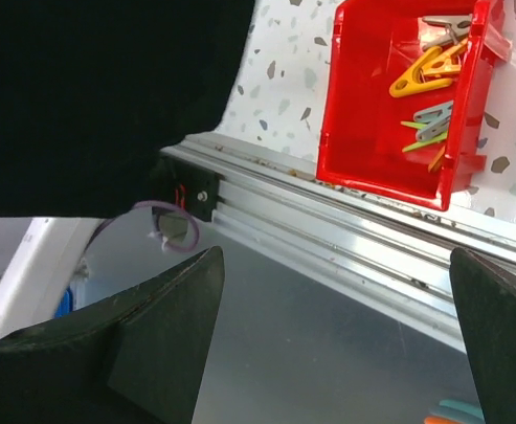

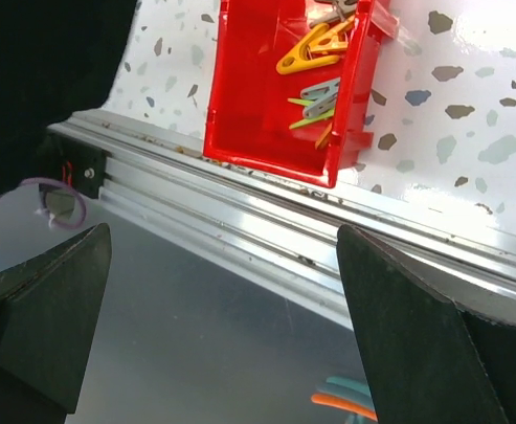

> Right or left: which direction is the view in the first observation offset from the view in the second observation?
left
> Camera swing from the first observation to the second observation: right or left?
right
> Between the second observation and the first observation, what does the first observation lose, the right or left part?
right
